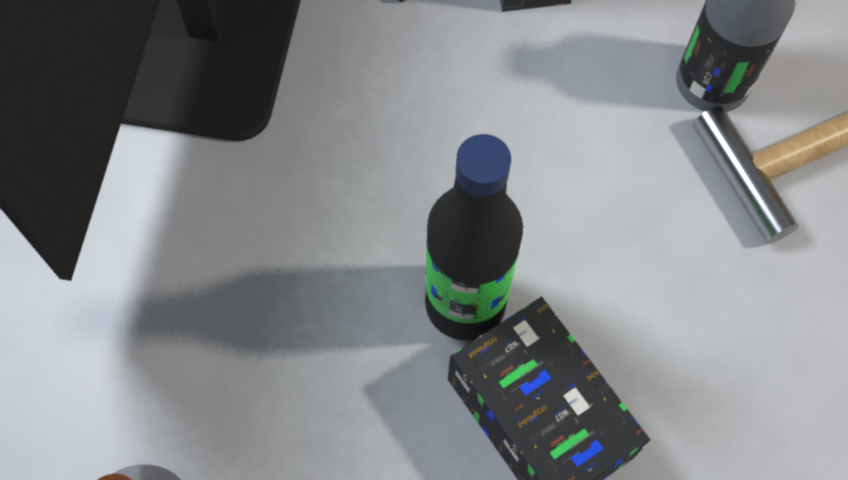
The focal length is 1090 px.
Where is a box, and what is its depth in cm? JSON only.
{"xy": [544, 400], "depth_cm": 71.5}
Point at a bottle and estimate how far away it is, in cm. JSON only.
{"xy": [473, 243], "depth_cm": 64.8}
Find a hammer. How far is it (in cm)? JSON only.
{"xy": [766, 165], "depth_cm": 82.4}
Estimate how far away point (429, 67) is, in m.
0.884
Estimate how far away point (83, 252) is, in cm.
81.8
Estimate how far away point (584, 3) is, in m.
0.909
